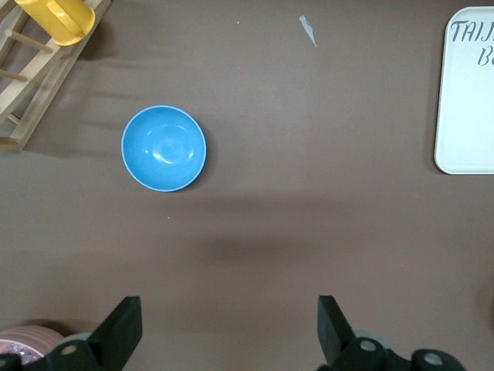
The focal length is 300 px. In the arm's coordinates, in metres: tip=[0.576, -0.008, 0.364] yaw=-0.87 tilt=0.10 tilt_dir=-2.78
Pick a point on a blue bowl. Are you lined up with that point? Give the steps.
Blue bowl: at (164, 142)
Spot straight below the gripper: (250, 186)
Offset right in the picture: about -0.146 m
Offset up in the picture: about 0.078 m
Picture right, in the arm's axes = (cos(yaw), sin(yaw)) = (cos(-0.87), sin(-0.87)) = (0.645, -0.764)
Picture up, in the arm's axes = (-sin(yaw), cos(yaw)) = (0.764, 0.645)
Move = offset right * picture right + offset up * picture up = -0.146 * (0.645, -0.764) + 0.078 * (0.764, 0.645) = (-0.035, 0.162) m
Goal = tip + move = (0.576, -0.008) + (-0.035, 0.162) = (0.541, 0.154) m
Distance to move = sqrt((-0.035)^2 + 0.162^2) = 0.166 m
Lined up (within 0.02 m)? 0.166 >= 0.02, so no
